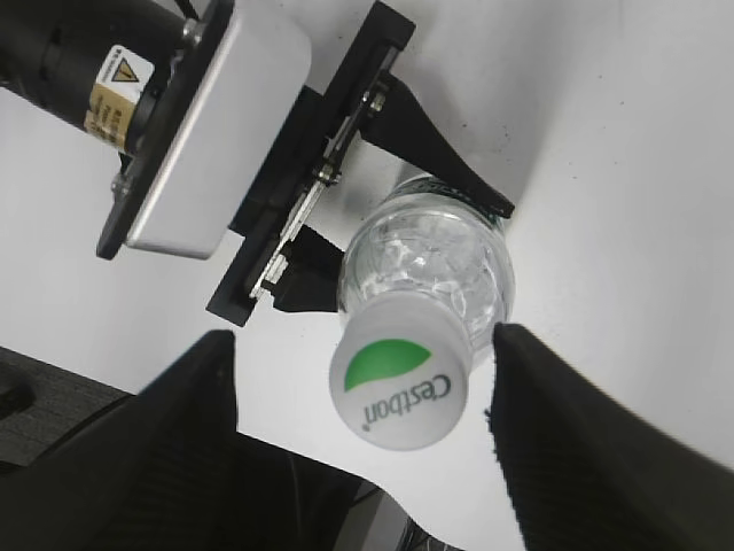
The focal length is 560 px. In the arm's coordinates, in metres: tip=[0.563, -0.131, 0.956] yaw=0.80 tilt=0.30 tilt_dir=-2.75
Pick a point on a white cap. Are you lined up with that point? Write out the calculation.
White cap: pixel (401, 364)
Spot straight below the gripper: (364, 372)
Error right in the picture ≈ 0.009 m
Error up in the picture ≈ 0.004 m
Picture right, in the arm's axes = (cos(yaw), sin(yaw)) = (cos(0.80), sin(0.80)) = (0.697, 0.717)
Picture up, in the arm's axes = (-sin(yaw), cos(yaw)) = (-0.717, 0.697)
Move = error right · picture right + error up · picture up = 0.009 · (0.697, 0.717) + 0.004 · (-0.717, 0.697) = (0.003, 0.009) m
New position = tip + move = (0.563, -0.131) + (0.003, 0.009) = (0.566, -0.122) m
Length of the move = √(0.003² + 0.009²) = 0.009 m
Lined up (within 0.02 m)? 0.009 < 0.02, so yes
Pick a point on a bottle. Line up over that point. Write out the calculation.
Bottle: pixel (427, 281)
Spot straight below the gripper: (364, 372)
Error right in the picture ≈ 0.007 m
Error up in the picture ≈ 0.006 m
Picture right, in the arm's axes = (cos(yaw), sin(yaw)) = (cos(0.80), sin(0.80)) = (0.697, 0.717)
Picture up, in the arm's axes = (-sin(yaw), cos(yaw)) = (-0.717, 0.697)
Move = error right · picture right + error up · picture up = 0.007 · (0.697, 0.717) + 0.006 · (-0.717, 0.697) = (0.001, 0.009) m
New position = tip + move = (0.563, -0.131) + (0.001, 0.009) = (0.564, -0.122) m
Length of the move = √(0.001² + 0.009²) = 0.009 m
Lined up before moving (within 0.02 m)? 0.009 < 0.02, so yes
